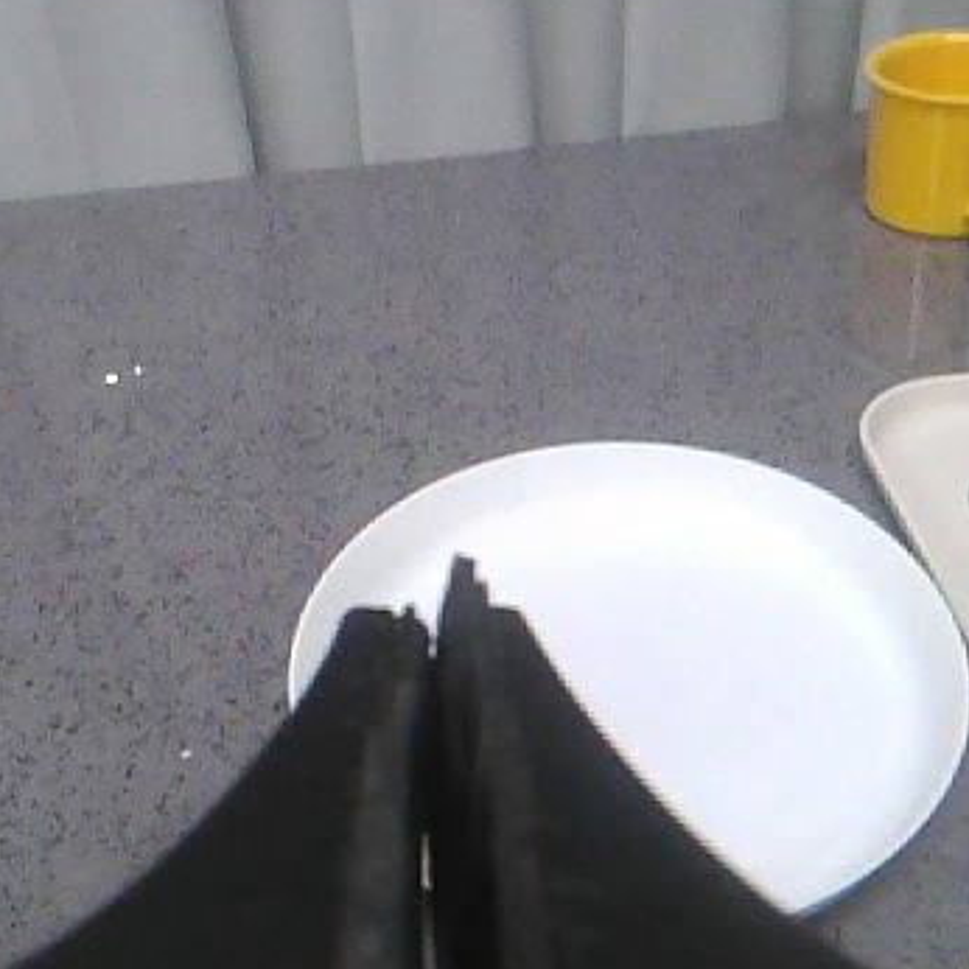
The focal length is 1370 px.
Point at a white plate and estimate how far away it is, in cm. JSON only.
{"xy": [757, 645], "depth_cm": 40.3}
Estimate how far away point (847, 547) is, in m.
0.411
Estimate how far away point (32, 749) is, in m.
0.395
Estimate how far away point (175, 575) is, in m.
0.450
